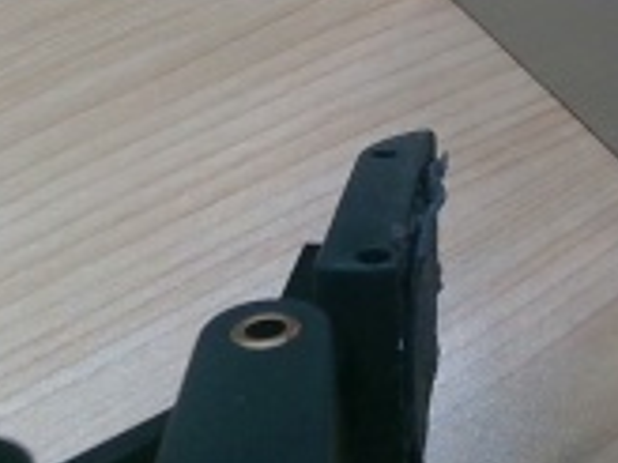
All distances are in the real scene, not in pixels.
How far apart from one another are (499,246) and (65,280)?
8.3 cm

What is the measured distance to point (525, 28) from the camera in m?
0.181

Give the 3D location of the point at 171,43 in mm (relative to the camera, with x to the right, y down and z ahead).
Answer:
(-33, -47, 210)

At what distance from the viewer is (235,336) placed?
0.073m

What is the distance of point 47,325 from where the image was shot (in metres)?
0.163

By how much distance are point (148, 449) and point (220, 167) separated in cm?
11.4

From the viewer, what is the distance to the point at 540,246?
0.156 metres

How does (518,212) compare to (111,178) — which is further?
(111,178)

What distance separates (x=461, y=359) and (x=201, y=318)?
0.048 meters

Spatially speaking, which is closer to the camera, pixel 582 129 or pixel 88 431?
pixel 88 431

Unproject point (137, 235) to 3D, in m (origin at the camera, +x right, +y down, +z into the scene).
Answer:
(-0.033, 0.000, 0.173)

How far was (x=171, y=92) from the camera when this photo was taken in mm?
198

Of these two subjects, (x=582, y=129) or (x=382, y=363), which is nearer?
(x=382, y=363)

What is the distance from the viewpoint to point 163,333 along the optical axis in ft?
0.518

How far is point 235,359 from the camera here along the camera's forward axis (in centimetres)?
7.0

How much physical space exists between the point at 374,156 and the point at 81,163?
107 millimetres

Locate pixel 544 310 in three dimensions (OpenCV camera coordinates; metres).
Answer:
(0.043, 0.015, 0.147)

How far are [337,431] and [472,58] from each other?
5.71 inches

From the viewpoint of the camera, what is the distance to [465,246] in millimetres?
159

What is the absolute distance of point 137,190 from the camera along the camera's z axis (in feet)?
0.593

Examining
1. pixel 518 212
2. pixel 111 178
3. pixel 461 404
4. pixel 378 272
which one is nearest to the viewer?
pixel 378 272

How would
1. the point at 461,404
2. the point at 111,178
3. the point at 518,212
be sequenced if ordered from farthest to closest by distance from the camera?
the point at 111,178 > the point at 518,212 > the point at 461,404

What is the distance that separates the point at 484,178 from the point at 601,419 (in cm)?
5.7
